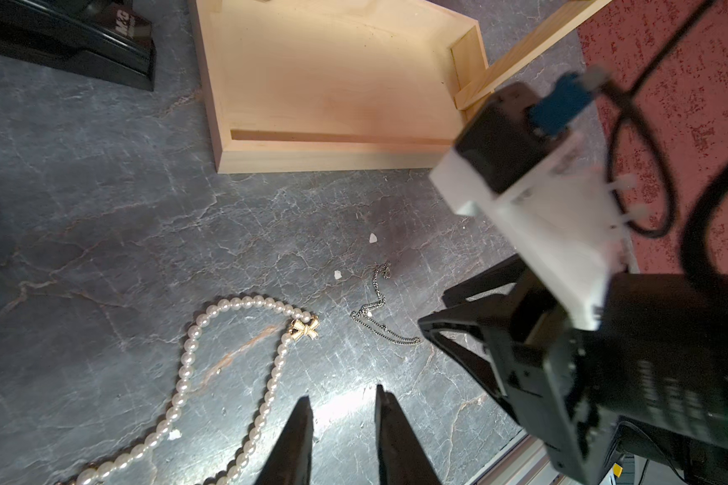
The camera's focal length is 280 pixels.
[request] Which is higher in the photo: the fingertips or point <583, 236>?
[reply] point <583, 236>
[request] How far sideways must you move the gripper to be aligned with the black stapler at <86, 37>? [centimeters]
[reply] left by 13.8 cm
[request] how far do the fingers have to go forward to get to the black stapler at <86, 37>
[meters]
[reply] 0.119 m
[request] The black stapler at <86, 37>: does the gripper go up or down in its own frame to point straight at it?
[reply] up
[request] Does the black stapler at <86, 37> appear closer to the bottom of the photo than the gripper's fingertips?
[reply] no
